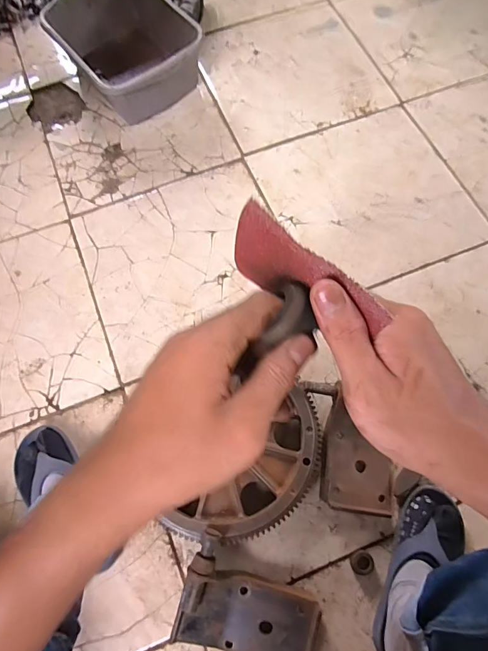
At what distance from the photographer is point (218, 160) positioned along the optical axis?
0.920 m

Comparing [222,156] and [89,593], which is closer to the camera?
[89,593]

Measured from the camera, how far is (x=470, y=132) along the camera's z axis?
93.3cm

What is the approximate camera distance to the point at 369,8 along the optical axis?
41.69 inches

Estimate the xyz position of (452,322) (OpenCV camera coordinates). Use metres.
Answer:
(0.396, -0.002, 0.760)

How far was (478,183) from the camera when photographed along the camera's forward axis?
87.9 cm

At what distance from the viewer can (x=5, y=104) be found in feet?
3.333

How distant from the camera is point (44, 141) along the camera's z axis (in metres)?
0.967

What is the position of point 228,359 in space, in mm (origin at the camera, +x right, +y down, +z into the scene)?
(-7, 16, 184)

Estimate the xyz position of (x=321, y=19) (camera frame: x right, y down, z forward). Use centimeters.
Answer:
(19.6, -76.7, 107.0)

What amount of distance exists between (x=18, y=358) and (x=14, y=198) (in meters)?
0.384

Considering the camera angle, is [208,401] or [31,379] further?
[31,379]

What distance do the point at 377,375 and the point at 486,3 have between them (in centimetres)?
136.4

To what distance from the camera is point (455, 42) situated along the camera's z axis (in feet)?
3.432

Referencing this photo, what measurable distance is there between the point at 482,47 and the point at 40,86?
1.090 metres

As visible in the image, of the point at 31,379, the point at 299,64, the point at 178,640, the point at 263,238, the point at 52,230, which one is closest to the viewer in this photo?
the point at 263,238

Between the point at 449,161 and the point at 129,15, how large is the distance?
32.65 inches

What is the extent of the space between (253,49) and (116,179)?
483 mm

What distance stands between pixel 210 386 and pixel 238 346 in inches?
0.99

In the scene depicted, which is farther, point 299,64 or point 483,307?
point 299,64

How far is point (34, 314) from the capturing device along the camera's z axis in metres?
0.787

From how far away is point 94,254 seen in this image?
0.842m

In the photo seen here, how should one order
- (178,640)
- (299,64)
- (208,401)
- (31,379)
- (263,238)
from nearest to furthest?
(208,401) < (263,238) < (178,640) < (31,379) < (299,64)
